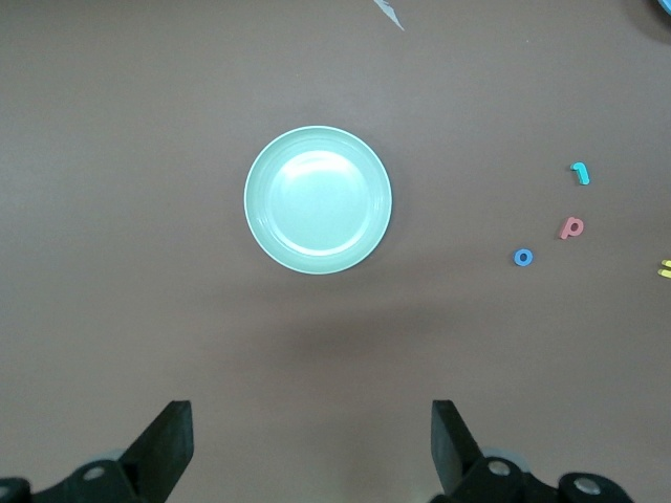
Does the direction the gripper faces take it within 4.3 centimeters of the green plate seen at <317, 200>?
no
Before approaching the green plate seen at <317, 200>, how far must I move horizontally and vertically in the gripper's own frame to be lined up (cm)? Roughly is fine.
2 to the left, 10 up
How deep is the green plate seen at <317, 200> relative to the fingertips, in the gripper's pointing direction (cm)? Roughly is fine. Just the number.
41
